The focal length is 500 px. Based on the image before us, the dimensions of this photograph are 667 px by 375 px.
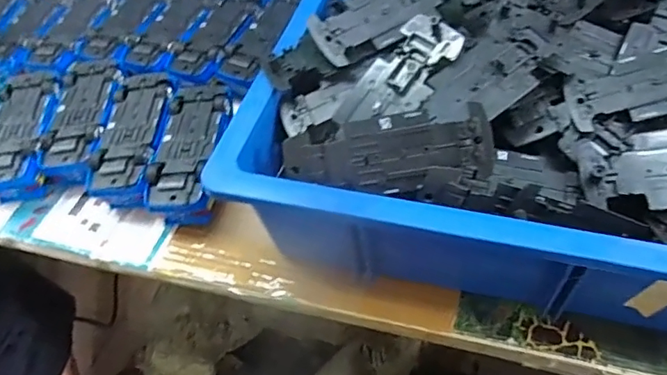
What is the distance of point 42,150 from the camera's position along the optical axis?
454mm

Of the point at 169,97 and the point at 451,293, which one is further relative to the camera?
the point at 169,97

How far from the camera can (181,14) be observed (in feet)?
1.789

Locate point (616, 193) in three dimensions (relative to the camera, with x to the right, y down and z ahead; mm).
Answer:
(167, 3, 279)

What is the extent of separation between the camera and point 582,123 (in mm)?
309

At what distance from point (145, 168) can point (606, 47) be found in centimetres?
36.0

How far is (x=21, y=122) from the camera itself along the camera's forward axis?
0.472m

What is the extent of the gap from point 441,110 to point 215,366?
490 millimetres

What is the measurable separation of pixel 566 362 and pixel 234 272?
0.817 ft

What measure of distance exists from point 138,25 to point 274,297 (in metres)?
0.340

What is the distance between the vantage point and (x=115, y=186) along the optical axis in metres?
0.415

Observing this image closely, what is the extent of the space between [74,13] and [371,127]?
1.455 feet

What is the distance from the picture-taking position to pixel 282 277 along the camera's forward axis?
1.276ft

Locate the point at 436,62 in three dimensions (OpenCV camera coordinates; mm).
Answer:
(68, -82, 321)

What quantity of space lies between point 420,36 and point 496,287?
0.186 meters

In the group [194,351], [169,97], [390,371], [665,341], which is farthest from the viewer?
[194,351]

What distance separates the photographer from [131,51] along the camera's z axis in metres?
0.519

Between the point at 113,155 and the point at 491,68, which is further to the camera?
the point at 113,155

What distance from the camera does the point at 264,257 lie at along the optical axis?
40.5cm

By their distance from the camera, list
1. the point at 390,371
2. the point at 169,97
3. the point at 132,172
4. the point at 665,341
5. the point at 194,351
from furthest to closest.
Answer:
the point at 194,351 → the point at 390,371 → the point at 169,97 → the point at 132,172 → the point at 665,341

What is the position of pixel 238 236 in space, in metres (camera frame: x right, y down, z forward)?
(-0.077, 0.040, 0.419)

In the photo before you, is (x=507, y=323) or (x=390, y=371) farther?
(x=390, y=371)

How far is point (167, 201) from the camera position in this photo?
405 mm
